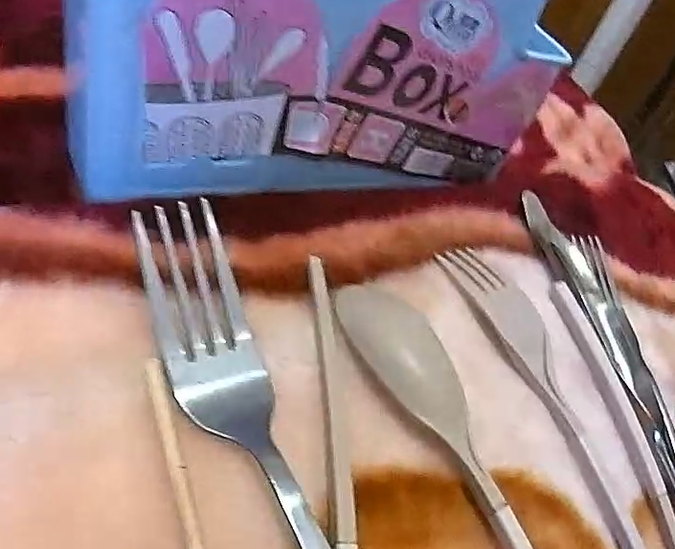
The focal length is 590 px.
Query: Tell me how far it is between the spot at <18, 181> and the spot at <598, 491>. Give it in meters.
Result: Roughly 0.220 meters.
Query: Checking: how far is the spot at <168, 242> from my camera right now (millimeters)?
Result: Roughly 175 millimeters.
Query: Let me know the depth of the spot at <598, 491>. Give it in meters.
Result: Roughly 0.177 meters.
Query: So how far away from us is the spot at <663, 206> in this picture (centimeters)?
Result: Roughly 33.7 centimeters.
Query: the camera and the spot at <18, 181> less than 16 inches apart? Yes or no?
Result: Yes.
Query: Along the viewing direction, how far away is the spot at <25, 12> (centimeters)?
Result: Roughly 25.4 centimeters.
